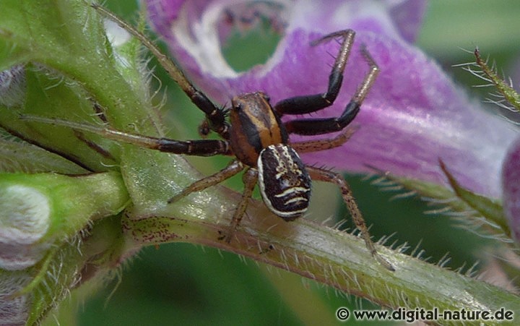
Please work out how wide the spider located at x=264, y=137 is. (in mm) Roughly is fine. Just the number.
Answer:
11
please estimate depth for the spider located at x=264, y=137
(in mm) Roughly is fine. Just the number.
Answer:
44
